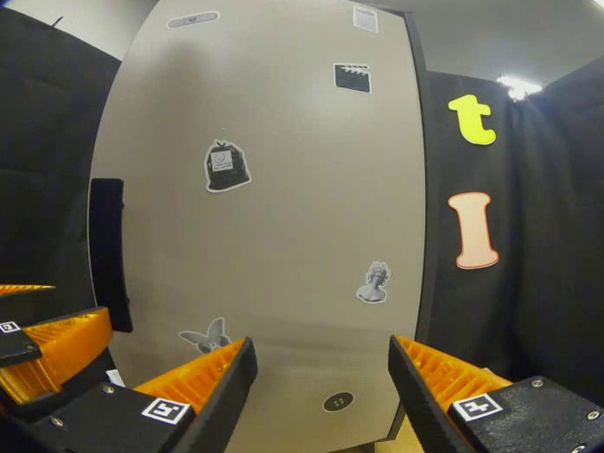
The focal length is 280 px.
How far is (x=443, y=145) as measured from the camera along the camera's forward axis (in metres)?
0.95

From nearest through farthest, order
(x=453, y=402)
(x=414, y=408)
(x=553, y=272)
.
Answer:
(x=453, y=402) → (x=414, y=408) → (x=553, y=272)

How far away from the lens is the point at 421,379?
94mm

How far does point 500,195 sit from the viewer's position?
2.771ft

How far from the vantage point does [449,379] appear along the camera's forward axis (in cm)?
8.8

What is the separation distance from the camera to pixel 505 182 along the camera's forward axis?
85.2 centimetres

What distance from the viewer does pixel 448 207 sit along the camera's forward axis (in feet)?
2.88

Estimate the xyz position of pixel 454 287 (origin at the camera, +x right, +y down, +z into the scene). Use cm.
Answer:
(49.2, 23.1, 78.4)

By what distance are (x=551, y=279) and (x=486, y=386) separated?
95.5 centimetres

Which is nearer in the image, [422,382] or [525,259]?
[422,382]

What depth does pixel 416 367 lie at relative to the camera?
4.12 inches

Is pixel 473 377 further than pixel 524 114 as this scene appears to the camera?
No

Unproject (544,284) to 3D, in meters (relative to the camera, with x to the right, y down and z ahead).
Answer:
(0.821, 0.239, 0.649)

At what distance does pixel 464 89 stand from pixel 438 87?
137 millimetres

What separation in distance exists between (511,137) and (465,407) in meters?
1.29

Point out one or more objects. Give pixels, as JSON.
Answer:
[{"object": "handle", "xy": [107, 254]}]

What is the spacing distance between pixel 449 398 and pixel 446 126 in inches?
46.29

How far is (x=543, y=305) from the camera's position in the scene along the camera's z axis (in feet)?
2.07
